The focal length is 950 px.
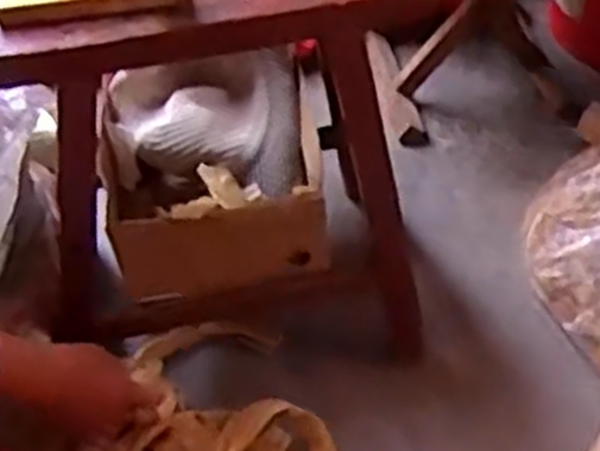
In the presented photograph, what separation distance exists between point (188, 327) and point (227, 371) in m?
0.066

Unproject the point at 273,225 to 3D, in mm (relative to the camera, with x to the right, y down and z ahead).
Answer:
(-25, 0, 899)

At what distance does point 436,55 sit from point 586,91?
0.219 m

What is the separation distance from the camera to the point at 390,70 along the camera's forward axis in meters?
1.330

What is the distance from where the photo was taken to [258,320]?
1035 millimetres

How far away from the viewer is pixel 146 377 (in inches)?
38.85

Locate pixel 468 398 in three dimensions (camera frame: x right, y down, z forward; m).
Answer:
(0.177, 0.180, 1.021)

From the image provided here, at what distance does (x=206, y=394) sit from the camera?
1022mm

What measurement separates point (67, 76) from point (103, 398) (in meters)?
0.273

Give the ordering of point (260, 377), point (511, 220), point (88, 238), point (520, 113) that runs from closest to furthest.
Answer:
point (88, 238) → point (260, 377) → point (511, 220) → point (520, 113)

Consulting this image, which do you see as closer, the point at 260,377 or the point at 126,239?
the point at 126,239

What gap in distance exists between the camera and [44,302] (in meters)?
0.960

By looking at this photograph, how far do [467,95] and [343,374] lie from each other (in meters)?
0.483

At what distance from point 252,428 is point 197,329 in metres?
0.134

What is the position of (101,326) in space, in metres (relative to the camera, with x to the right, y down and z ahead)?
(-0.198, 0.100, 0.956)

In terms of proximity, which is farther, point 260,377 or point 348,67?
point 260,377

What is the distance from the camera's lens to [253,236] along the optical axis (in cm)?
90.8

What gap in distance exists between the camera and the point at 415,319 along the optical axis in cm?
101.8

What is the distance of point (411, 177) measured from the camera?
121.9 cm

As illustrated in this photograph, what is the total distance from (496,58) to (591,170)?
0.309m

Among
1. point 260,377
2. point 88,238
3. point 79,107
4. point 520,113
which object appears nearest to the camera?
point 79,107

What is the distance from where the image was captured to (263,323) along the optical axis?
1.036 metres
